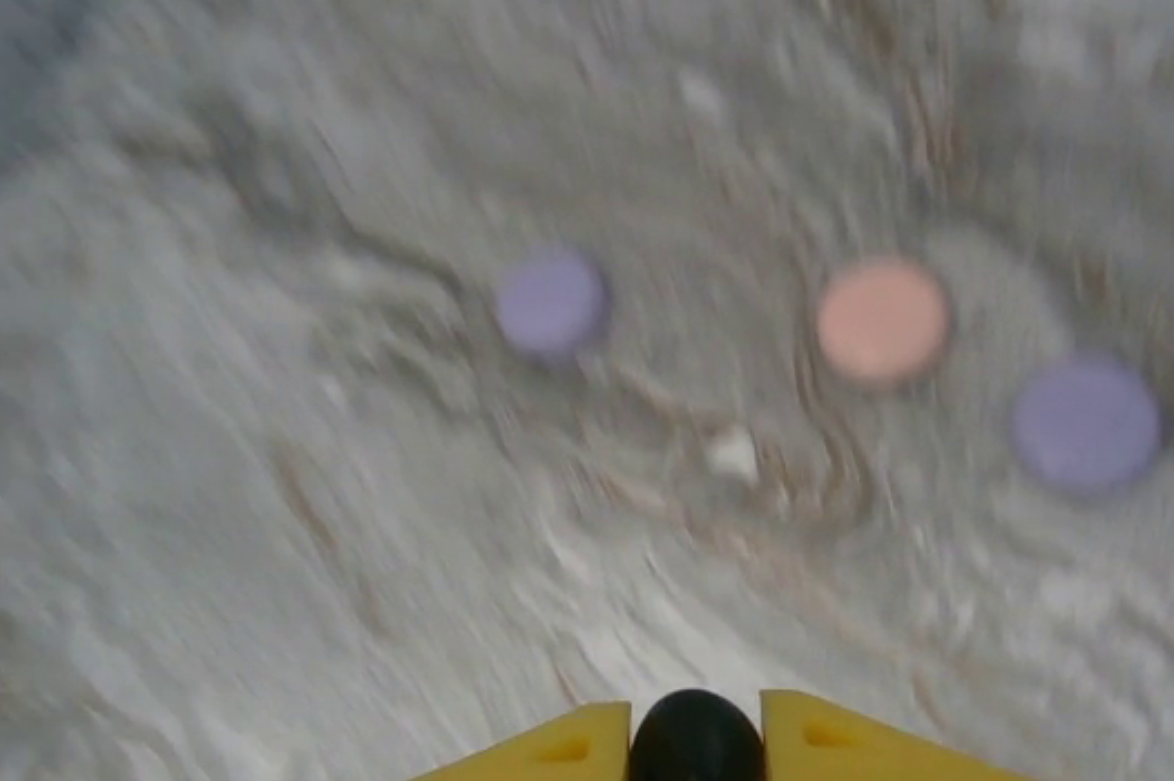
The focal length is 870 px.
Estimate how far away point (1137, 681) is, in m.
0.285
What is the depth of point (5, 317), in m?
0.499
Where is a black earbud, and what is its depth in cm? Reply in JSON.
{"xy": [695, 757], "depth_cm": 7.9}
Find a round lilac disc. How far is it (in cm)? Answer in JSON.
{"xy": [1088, 411], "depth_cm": 29.9}
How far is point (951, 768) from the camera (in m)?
0.073
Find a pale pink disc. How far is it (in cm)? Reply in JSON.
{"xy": [884, 315], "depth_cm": 33.3}
